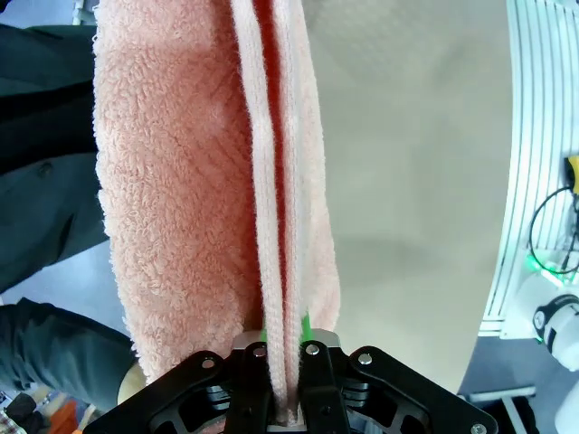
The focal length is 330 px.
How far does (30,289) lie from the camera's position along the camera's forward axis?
2038mm

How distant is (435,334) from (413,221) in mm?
227

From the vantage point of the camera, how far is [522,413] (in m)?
1.418

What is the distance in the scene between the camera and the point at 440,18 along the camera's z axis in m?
0.407

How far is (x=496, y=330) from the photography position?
0.677 m

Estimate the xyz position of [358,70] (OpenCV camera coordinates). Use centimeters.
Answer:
(10.8, -23.3, 45.8)

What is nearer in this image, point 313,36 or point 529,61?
point 313,36

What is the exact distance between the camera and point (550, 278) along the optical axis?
56.4cm

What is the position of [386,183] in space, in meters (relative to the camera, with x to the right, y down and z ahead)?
(0.154, -0.060, 0.497)

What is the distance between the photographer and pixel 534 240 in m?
0.602

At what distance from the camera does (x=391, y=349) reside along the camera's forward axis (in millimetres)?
573

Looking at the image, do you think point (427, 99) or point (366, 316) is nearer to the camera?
point (427, 99)

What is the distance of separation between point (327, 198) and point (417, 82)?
0.768 ft

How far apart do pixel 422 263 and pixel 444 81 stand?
29.9 centimetres

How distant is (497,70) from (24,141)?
0.677 meters

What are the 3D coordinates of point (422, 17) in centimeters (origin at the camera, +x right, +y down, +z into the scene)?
(21.1, -32.1, 41.3)

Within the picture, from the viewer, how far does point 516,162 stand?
57.1cm

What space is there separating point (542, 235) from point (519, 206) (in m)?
0.103

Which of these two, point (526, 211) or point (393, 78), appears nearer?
point (393, 78)

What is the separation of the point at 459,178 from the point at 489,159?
0.064m

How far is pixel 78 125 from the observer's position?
0.373 meters
